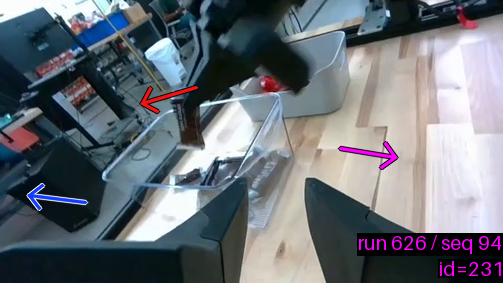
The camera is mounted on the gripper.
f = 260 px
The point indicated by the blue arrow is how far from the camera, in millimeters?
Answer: 1816 mm
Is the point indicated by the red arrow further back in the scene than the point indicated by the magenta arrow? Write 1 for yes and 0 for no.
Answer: 1
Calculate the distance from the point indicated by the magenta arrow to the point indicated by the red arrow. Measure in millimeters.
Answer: 4078 mm
